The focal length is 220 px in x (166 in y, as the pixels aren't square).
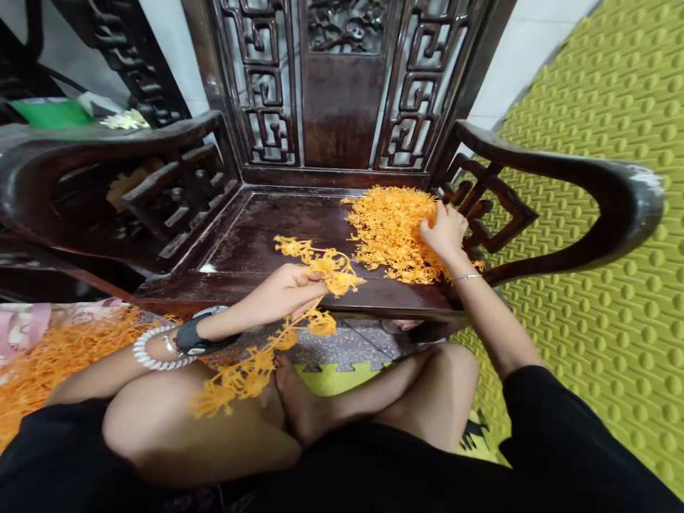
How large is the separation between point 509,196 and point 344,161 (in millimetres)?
405

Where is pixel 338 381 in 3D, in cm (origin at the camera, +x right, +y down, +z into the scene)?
(-0.9, 40.5, 56.0)

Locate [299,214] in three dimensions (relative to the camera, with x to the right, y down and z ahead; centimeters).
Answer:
(-10.8, -14.3, 56.3)

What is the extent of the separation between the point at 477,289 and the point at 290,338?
27.4 centimetres

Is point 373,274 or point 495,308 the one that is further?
point 373,274

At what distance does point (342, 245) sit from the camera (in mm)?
479

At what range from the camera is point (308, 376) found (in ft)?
1.821

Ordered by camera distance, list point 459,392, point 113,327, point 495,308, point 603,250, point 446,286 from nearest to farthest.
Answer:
1. point 603,250
2. point 495,308
3. point 446,286
4. point 459,392
5. point 113,327

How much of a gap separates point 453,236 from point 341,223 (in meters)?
0.252

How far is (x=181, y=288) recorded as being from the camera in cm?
37.4

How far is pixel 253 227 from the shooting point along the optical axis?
1.693 feet

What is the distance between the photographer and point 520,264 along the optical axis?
0.351m

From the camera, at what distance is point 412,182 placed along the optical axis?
2.118 ft

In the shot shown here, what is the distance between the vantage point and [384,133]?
0.533 meters

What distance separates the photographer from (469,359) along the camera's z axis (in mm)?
512

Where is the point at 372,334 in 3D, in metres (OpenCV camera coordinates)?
(0.088, 0.301, 0.663)

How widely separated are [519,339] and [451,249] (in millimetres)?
177

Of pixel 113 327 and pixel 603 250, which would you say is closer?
pixel 603 250

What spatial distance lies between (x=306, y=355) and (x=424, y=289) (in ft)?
1.365

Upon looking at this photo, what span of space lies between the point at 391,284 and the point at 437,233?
0.465 ft

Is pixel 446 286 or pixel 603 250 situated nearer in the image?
pixel 603 250

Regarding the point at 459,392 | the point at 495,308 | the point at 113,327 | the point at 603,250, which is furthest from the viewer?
the point at 113,327

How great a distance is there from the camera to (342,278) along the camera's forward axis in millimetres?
212
